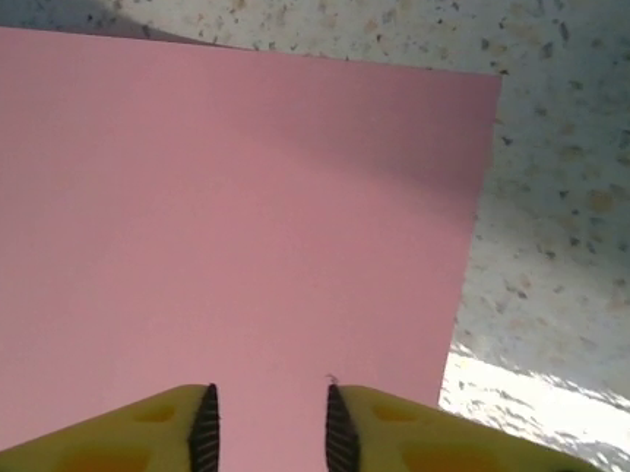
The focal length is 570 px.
Operator: Looking at this photo, what's the depth of the spot at pixel (336, 354)? Measure in inches. Digits only.
Robot: 5.8
Operator: How far is the spot at pixel (266, 241) from me, looking through this camera? Measure in inches. Digits only.
Robot: 5.8
Operator: If you stretched a string from the spot at pixel (424, 196) straight to the spot at pixel (570, 428), how long would it be? Measure in inches. Digits only.
Robot: 2.2
Operator: What's the range from the camera to the flat pink sheet at (158, 222)? Measure in inches. Digits only.
Robot: 5.9
Operator: Say the depth of the spot at pixel (424, 196). Measure in inches. Digits only.
Robot: 5.0
Operator: Q: distance between the flat pink sheet at (158, 222) and the spot at pixel (76, 92)? Measure in inches. Digits only.
Robot: 1.6
Operator: Is the spot at pixel (499, 183) located more distant from the camera compared to the spot at pixel (76, 92)? Yes or no?
Robot: No.
Operator: How far away does the spot at pixel (570, 428) sit from the point where this was shot? Measure in inches. Digits only.
Robot: 5.0
